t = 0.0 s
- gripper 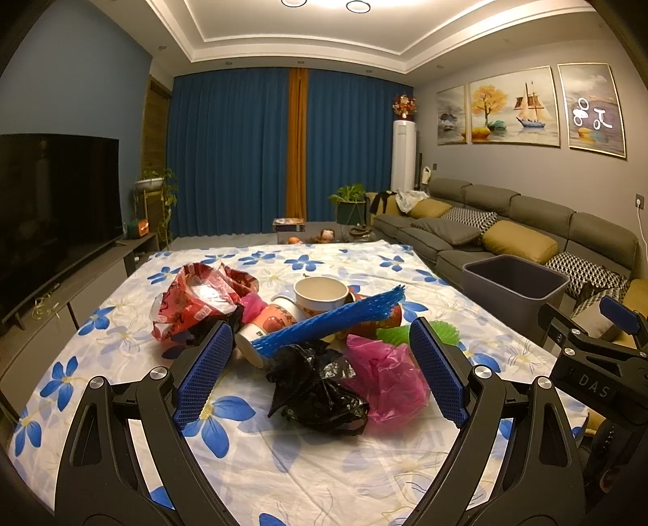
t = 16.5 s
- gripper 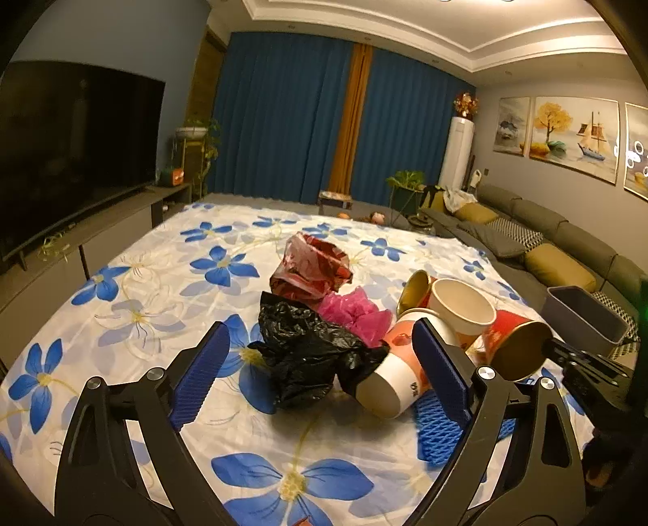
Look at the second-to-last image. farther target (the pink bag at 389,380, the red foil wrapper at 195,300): the red foil wrapper
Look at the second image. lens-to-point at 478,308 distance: 0.7 ft
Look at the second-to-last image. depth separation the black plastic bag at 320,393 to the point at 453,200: 7.4 ft
